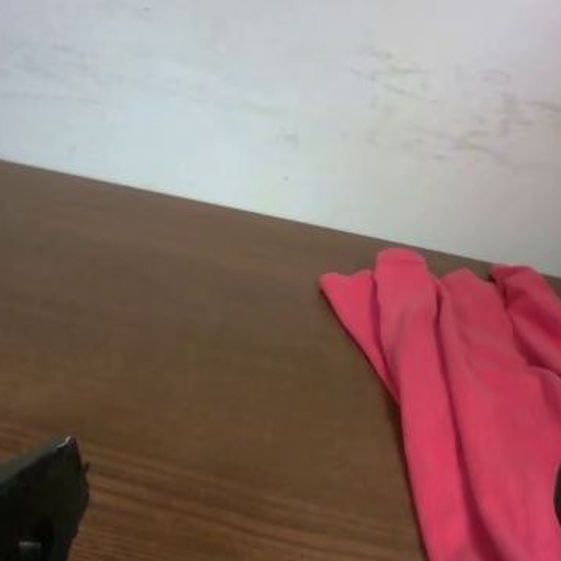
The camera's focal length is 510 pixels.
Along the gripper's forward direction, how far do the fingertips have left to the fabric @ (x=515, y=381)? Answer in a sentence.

The remaining forward travel before the fingers are even with the fabric @ (x=515, y=381) is 24.5 centimeters.

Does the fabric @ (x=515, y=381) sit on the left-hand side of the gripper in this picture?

No.

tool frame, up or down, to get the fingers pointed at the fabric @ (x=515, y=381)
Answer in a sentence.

To aim directly at the fabric @ (x=515, y=381), the end effector must shift, in its own frame, down.

